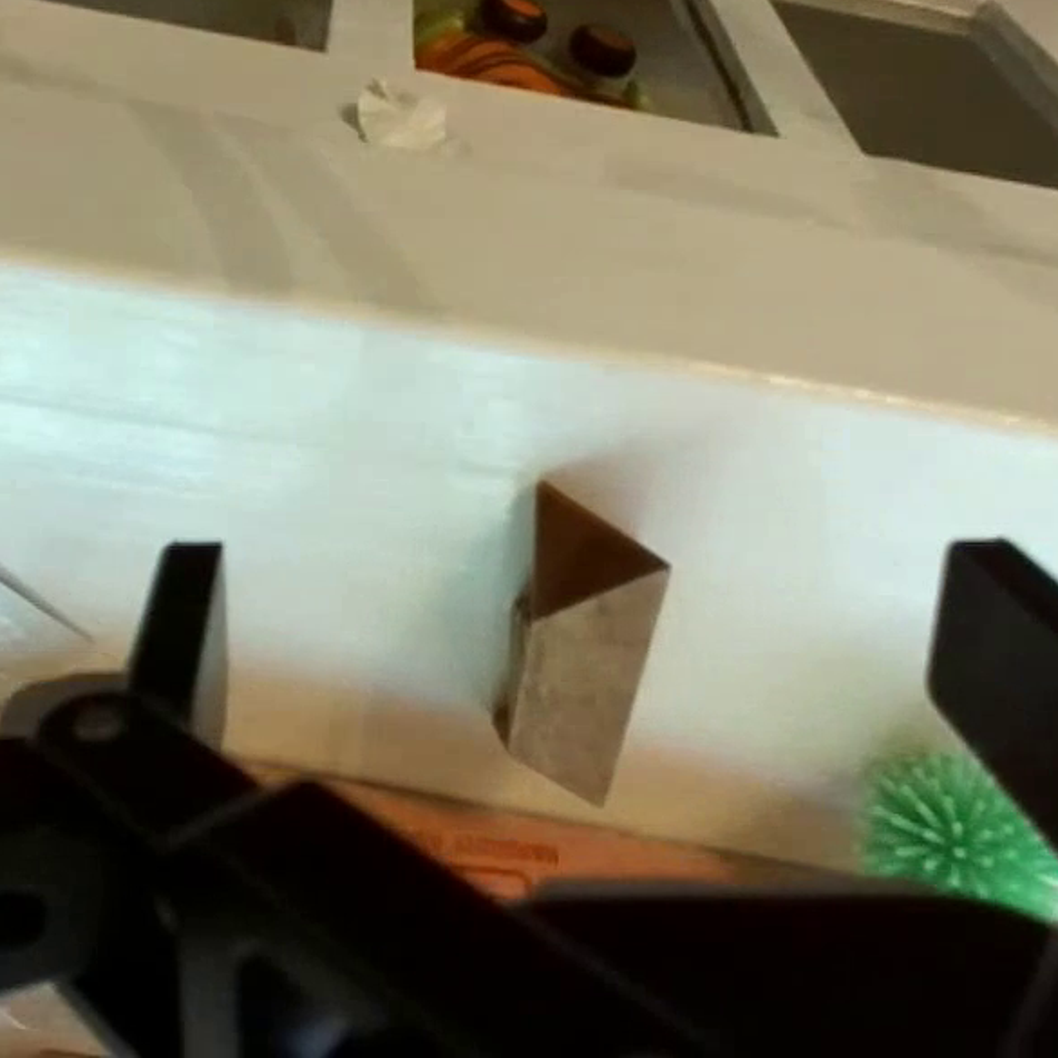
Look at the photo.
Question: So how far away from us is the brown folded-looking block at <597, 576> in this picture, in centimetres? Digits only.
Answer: 22

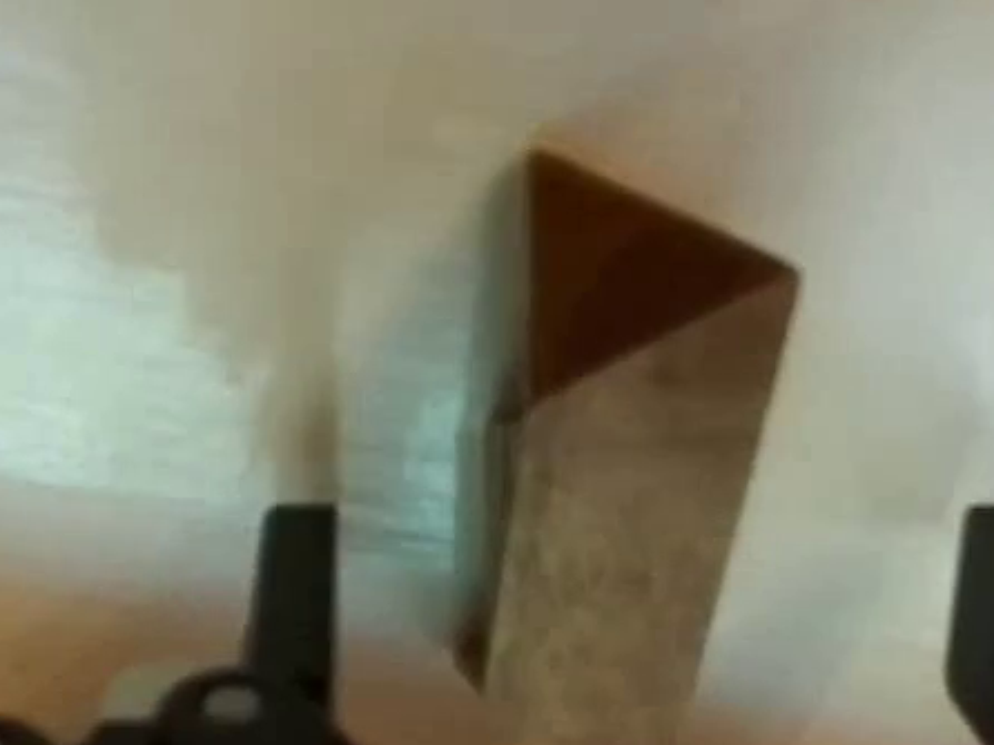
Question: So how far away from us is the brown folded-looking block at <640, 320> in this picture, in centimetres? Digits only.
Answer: 14

